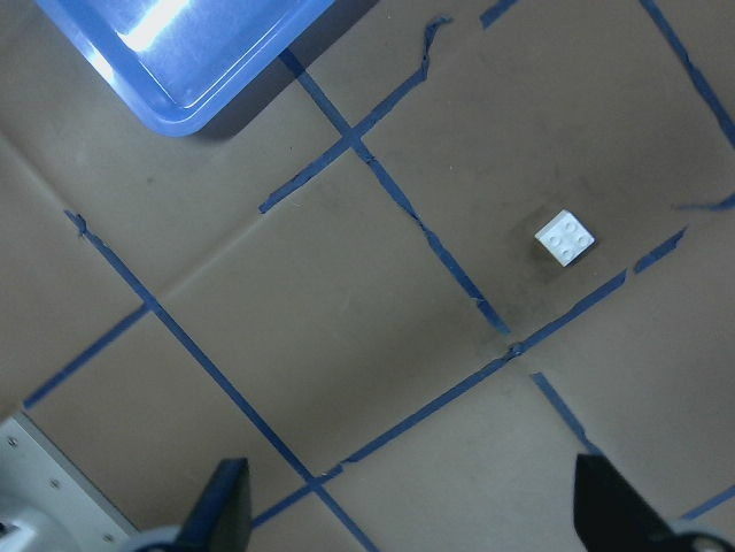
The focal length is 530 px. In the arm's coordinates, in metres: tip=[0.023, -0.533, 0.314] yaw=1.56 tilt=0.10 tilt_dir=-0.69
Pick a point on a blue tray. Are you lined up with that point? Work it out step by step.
Blue tray: pixel (177, 58)
Spot straight below the gripper: (406, 273)
Gap right in the image ≈ -0.187 m
Gap up in the image ≈ 0.185 m
Image right, in the arm's axes = (cos(yaw), sin(yaw)) = (cos(1.56), sin(1.56)) = (0.011, 1.000)
Image up, in the arm's axes = (-sin(yaw), cos(yaw)) = (-1.000, 0.011)
Move = gap right × image right + gap up × image up = -0.187 × (0.011, 1.000) + 0.185 × (-1.000, 0.011) = (-0.187, -0.185) m
Goal = tip + move = (0.023, -0.533) + (-0.187, -0.185) = (-0.164, -0.718) m
Distance to move = √((-0.187)² + (-0.185)²) = 0.263 m
Lined up (within 0.02 m)? 0.263 ≥ 0.02, so no
